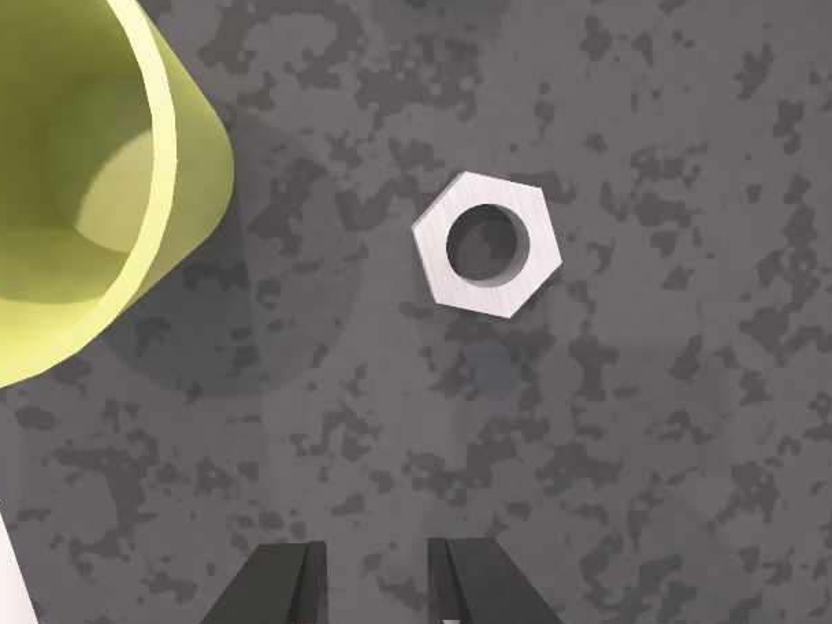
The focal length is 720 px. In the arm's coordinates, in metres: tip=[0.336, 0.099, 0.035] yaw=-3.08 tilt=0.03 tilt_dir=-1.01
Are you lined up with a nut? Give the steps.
Nut: at (520, 268)
Going straight down, the gripper lands at: (379, 380)
Error right in the image: about 0.035 m
Error up in the image: about 0.032 m
Image right, in the arm's axes = (cos(yaw), sin(yaw)) = (cos(-3.08), sin(-3.08)) = (-0.998, -0.062)
Image up, in the arm's axes = (-sin(yaw), cos(yaw)) = (0.062, -0.998)
Move = error right * image right + error up * image up = 0.035 * (-0.998, -0.062) + 0.032 * (0.062, -0.998) = (-0.033, -0.034) m
New position = tip + move = (0.336, 0.099) + (-0.033, -0.034) = (0.303, 0.065) m
Length of the move = sqrt((-0.033)^2 + (-0.034)^2) = 0.047 m
Lined up (within 0.02 m)? 0.047 >= 0.02, so no
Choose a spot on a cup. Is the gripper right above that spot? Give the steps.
Cup: at (74, 174)
Going straight down, the gripper lands at: (379, 380)
Error right in the image: about -0.076 m
Error up in the image: about 0.056 m
Image right, in the arm's axes = (cos(yaw), sin(yaw)) = (cos(-3.08), sin(-3.08)) = (-0.998, -0.062)
Image up, in the arm's axes = (-sin(yaw), cos(yaw)) = (0.062, -0.998)
Move = error right * image right + error up * image up = -0.076 * (-0.998, -0.062) + 0.056 * (0.062, -0.998) = (0.079, -0.051) m
New position = tip + move = (0.336, 0.099) + (0.079, -0.051) = (0.415, 0.048) m
Length of the move = sqrt(0.079^2 + (-0.051)^2) = 0.094 m
Lined up (within 0.02 m)? 0.094 >= 0.02, so no
